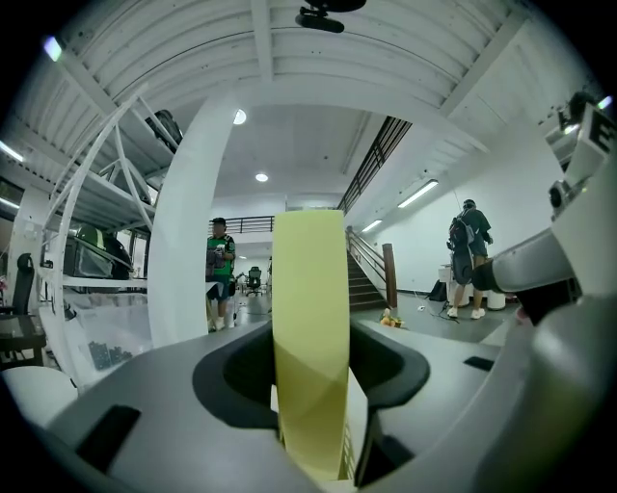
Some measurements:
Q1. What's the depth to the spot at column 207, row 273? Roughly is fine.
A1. Depth: 5 feet.

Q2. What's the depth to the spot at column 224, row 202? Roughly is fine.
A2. Depth: 22 feet.

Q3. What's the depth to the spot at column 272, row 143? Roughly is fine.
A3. Depth: 16 feet.

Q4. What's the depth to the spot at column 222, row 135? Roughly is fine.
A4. Depth: 3 feet.

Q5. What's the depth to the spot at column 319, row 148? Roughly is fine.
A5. Depth: 18 feet.

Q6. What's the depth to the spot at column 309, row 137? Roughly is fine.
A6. Depth: 16 feet.

